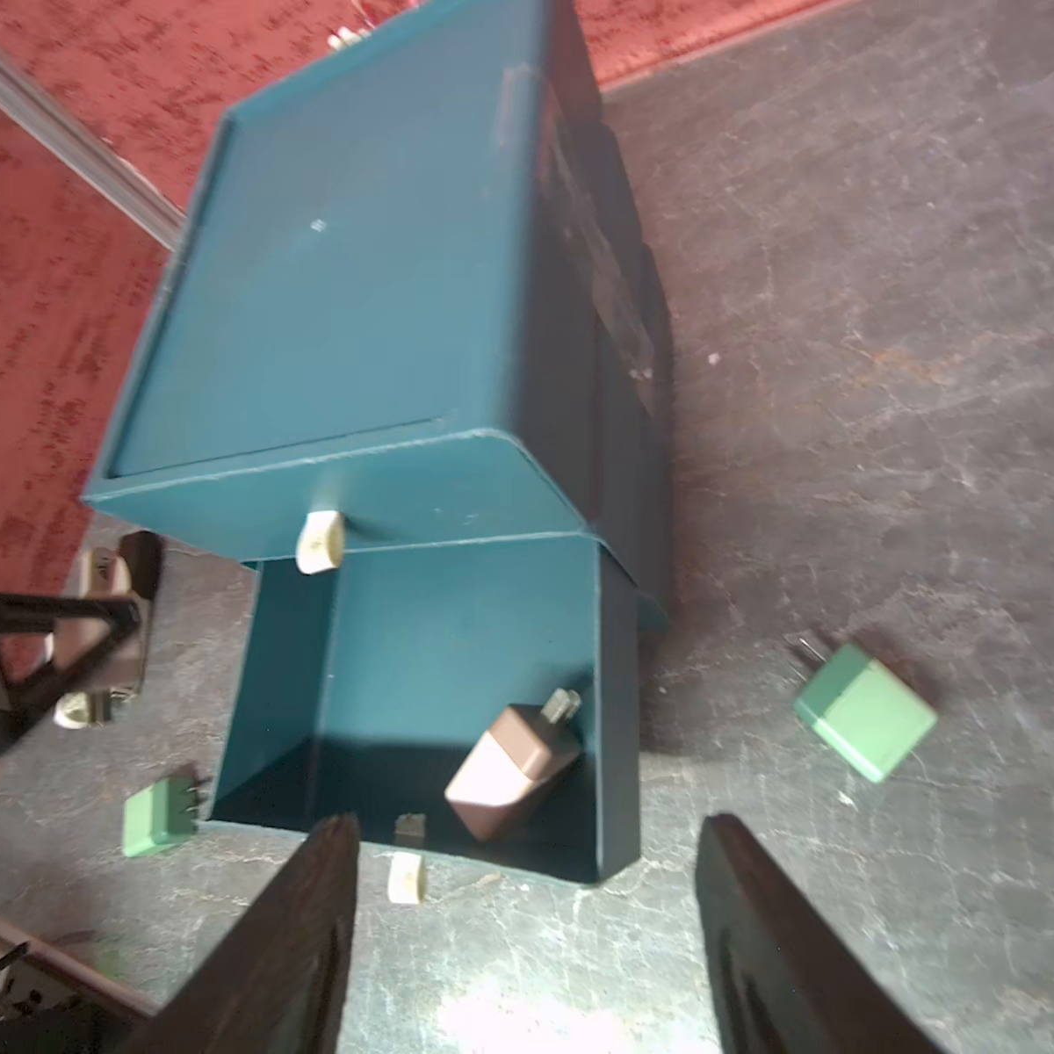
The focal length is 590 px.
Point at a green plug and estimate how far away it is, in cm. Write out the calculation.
Pixel: (864, 711)
Edge pixels: (832, 746), (895, 675)
Span in the image = √((895 - 832)² + (746 - 675)²) = 95 px
Actual span ≈ 4.1 cm
Depth = focal length × actual span / span in the image = 590 × 4.1 / 95 = 25.5 cm
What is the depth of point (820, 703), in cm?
27.3
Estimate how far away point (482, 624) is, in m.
0.30
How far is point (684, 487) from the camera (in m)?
0.37
